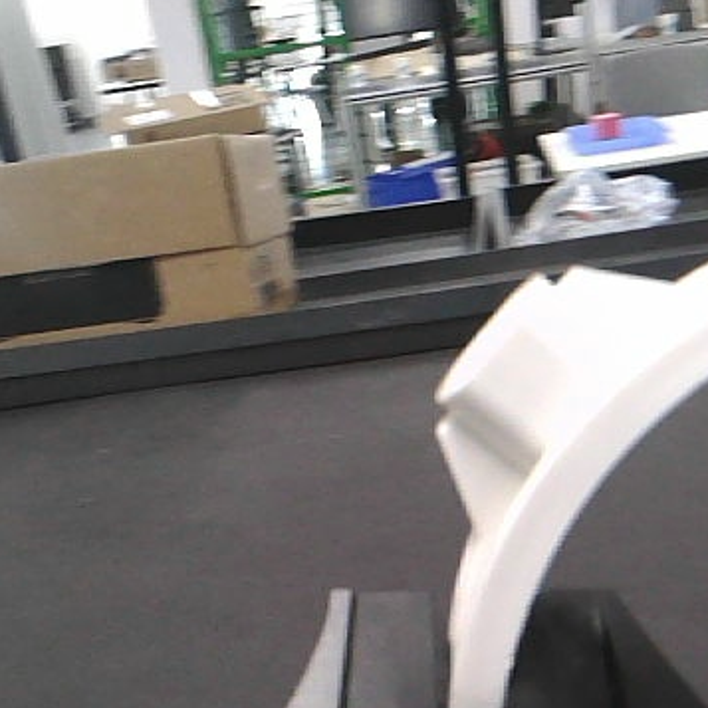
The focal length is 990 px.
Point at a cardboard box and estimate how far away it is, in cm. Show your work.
Position in the image: (240, 280)
Edges: (85, 269), (94, 336)
Apparent size = √((94 − 85)² + (336 − 269)²) = 68 px
Physical size ≈ 8.0 cm
Depth = focal length × physical size / apparent size = 990 × 8.0 / 68 = 116.5 cm
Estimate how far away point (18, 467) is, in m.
1.059
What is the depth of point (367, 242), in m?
1.804
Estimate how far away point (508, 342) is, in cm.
9.7
